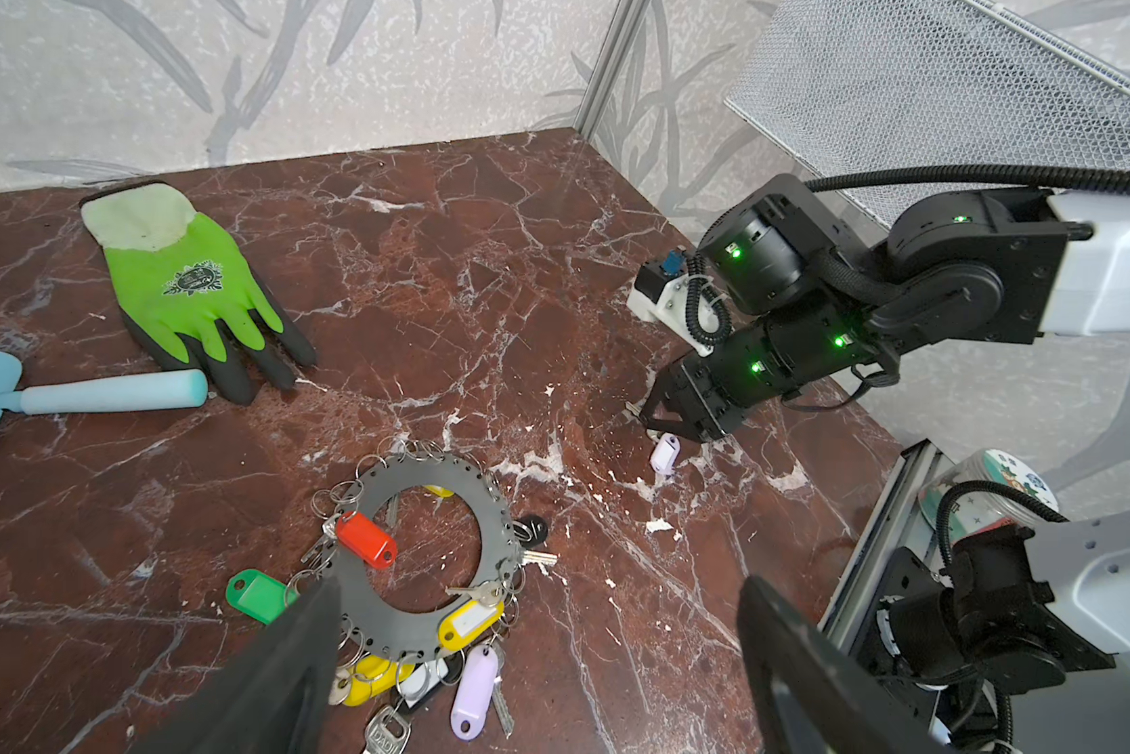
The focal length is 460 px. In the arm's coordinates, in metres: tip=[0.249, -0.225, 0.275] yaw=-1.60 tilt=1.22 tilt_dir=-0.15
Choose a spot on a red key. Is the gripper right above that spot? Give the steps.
Red key: pixel (367, 540)
Spot straight below the gripper: (397, 726)
Gap right in the image ≈ -0.041 m
Gap up in the image ≈ 0.097 m
Image right, in the arm's axes = (cos(yaw), sin(yaw)) = (cos(-1.60), sin(-1.60)) = (-0.029, -1.000)
Image up, in the arm's axes = (-sin(yaw), cos(yaw)) = (1.000, -0.029)
Move = gap right × image right + gap up × image up = -0.041 × (-0.029, -1.000) + 0.097 × (1.000, -0.029) = (0.098, 0.038) m
Target = tip + move = (0.249, -0.225) + (0.098, 0.038) = (0.347, -0.187) m
Distance to move = √(0.098² + 0.038²) = 0.105 m
Lined up (within 0.02 m)? 0.105 ≥ 0.02, so no
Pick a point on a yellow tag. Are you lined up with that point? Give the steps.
Yellow tag: pixel (475, 616)
Spot straight below the gripper: (397, 726)
Gap right in the image ≈ 0.041 m
Gap up in the image ≈ 0.056 m
Image right, in the arm's axes = (cos(yaw), sin(yaw)) = (cos(-1.60), sin(-1.60)) = (-0.029, -1.000)
Image up, in the arm's axes = (-sin(yaw), cos(yaw)) = (1.000, -0.029)
Move = gap right × image right + gap up × image up = 0.041 × (-0.029, -1.000) + 0.056 × (1.000, -0.029) = (0.055, -0.043) m
Target = tip + move = (0.249, -0.225) + (0.055, -0.043) = (0.304, -0.268) m
Distance to move = √(0.055² + (-0.043)²) = 0.070 m
Lined up (within 0.02 m)? 0.070 ≥ 0.02, so no
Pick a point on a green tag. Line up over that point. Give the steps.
Green tag: pixel (254, 591)
Spot straight below the gripper: (397, 726)
Gap right in the image ≈ -0.104 m
Gap up in the image ≈ 0.063 m
Image right, in the arm's axes = (cos(yaw), sin(yaw)) = (cos(-1.60), sin(-1.60)) = (-0.029, -1.000)
Image up, in the arm's axes = (-sin(yaw), cos(yaw)) = (1.000, -0.029)
Move = gap right × image right + gap up × image up = -0.104 × (-0.029, -1.000) + 0.063 × (1.000, -0.029) = (0.066, 0.102) m
Target = tip + move = (0.249, -0.225) + (0.066, 0.102) = (0.315, -0.123) m
Distance to move = √(0.066² + 0.102²) = 0.121 m
Lined up before the move (within 0.02 m)? 0.121 ≥ 0.02, so no
